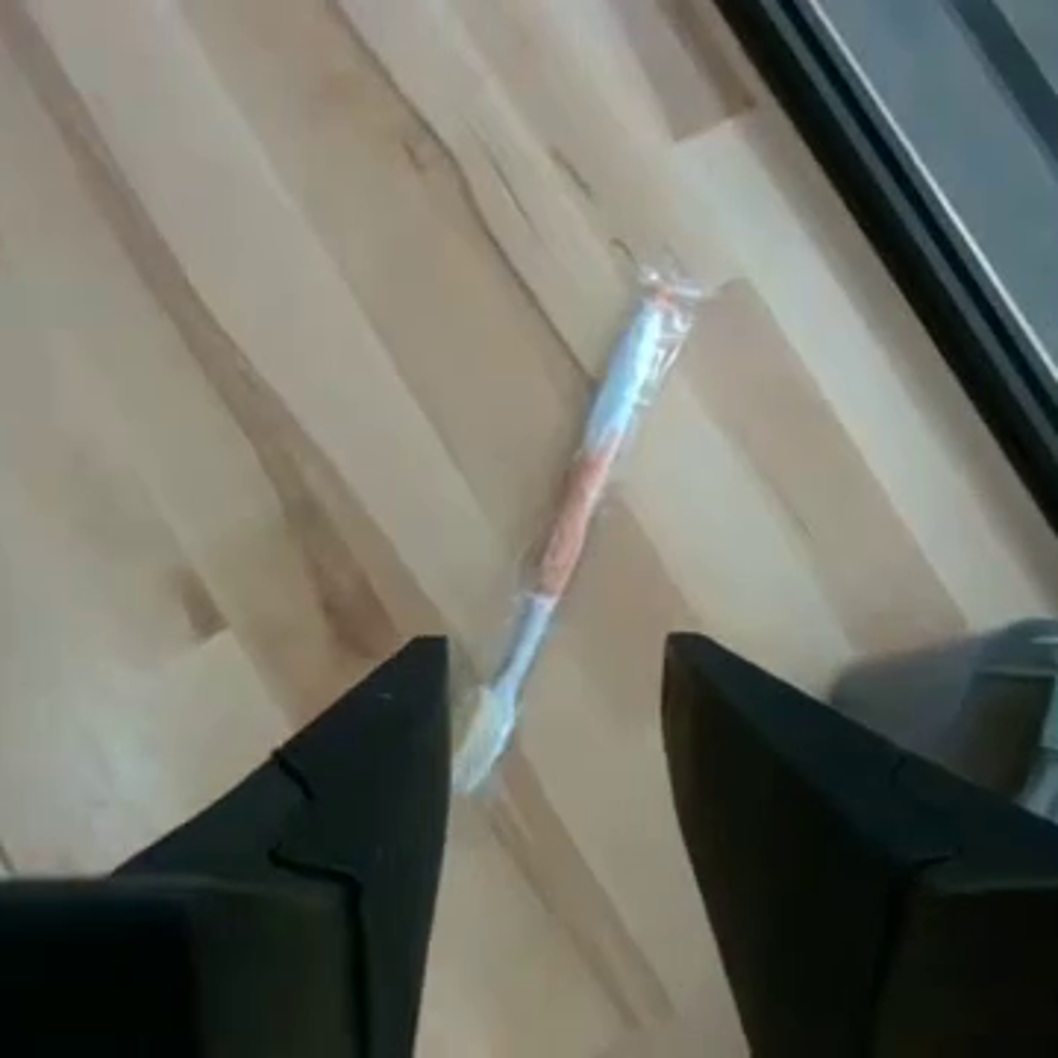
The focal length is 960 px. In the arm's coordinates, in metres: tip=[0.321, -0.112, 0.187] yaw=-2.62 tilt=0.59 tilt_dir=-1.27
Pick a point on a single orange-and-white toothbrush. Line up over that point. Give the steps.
Single orange-and-white toothbrush: pixel (577, 515)
Going straight down, the gripper lands at: (430, 712)
Gap right in the image ≈ 0.047 m
Gap up in the image ≈ 0.063 m
Image right, in the arm's axes = (cos(yaw), sin(yaw)) = (cos(-2.62), sin(-2.62)) = (-0.867, -0.498)
Image up, in the arm's axes = (-sin(yaw), cos(yaw)) = (0.498, -0.867)
Move = gap right × image right + gap up × image up = 0.047 × (-0.867, -0.498) + 0.063 × (0.498, -0.867) = (-0.009, -0.078) m
Target = tip + move = (0.321, -0.112) + (-0.009, -0.078) = (0.312, -0.190) m
Distance to move = √((-0.009)² + (-0.078)²) = 0.079 m
Lined up to begin with (within 0.02 m)? 0.079 ≥ 0.02, so no
